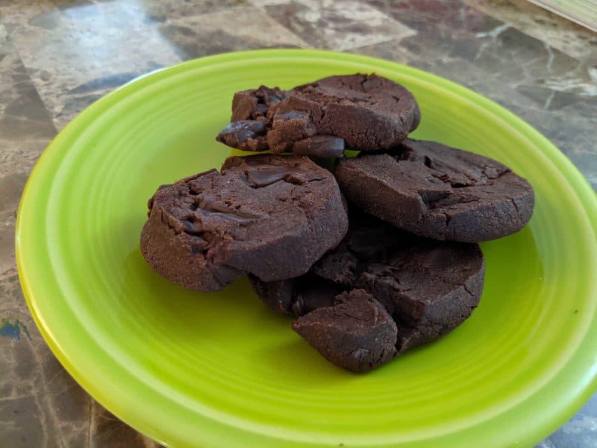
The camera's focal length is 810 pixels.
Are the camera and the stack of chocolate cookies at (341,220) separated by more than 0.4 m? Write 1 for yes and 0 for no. 0
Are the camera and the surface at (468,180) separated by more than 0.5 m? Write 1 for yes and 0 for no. 0
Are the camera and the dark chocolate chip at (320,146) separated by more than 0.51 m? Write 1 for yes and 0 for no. 0
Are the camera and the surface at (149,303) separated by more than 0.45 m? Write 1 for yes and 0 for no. 0
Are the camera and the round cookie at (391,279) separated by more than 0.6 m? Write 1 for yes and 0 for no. 0
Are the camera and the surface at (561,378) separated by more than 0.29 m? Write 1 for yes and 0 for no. 0
